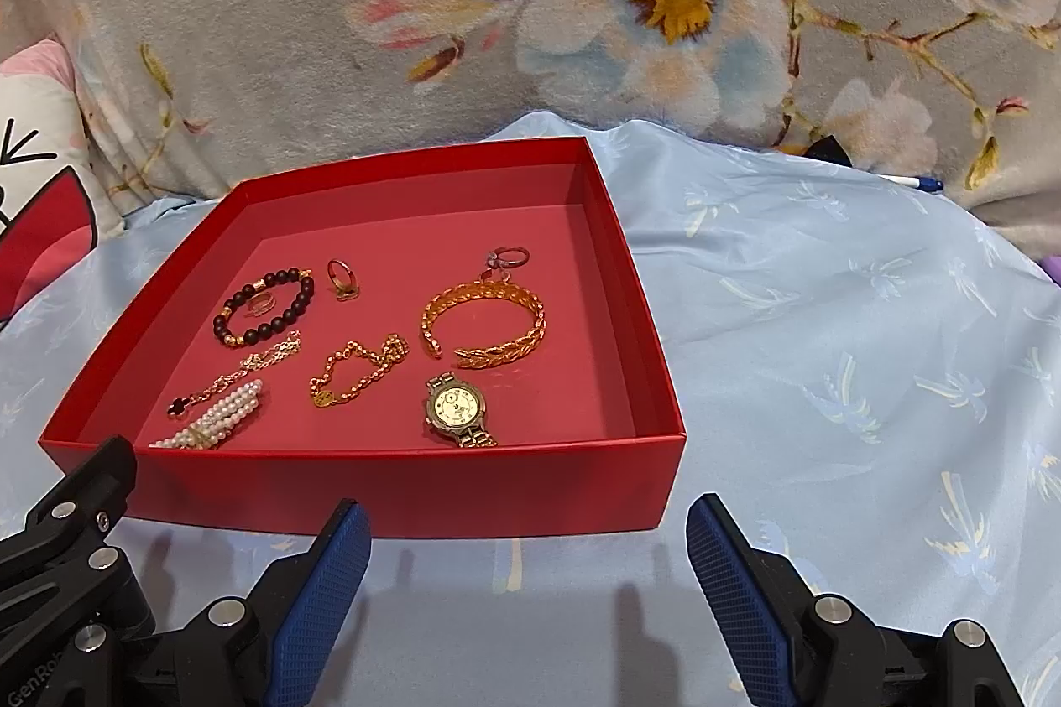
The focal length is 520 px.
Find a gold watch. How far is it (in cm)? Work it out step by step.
Location: (452, 402)
Edge pixels: (426, 421), (484, 405)
Span in pixels = √((484 - 426)² + (421 - 405)²) = 60 px
Real span ≈ 2.3 cm
Distance = focal length × real span / span in pixels = 520 × 2.3 / 60 = 19.9 cm
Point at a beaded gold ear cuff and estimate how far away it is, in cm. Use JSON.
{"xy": [494, 281], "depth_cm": 26.0}
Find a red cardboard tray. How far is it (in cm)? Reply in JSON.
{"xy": [583, 418], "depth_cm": 20.2}
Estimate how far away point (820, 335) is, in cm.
23.2
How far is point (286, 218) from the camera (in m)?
0.329
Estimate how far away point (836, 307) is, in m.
0.242
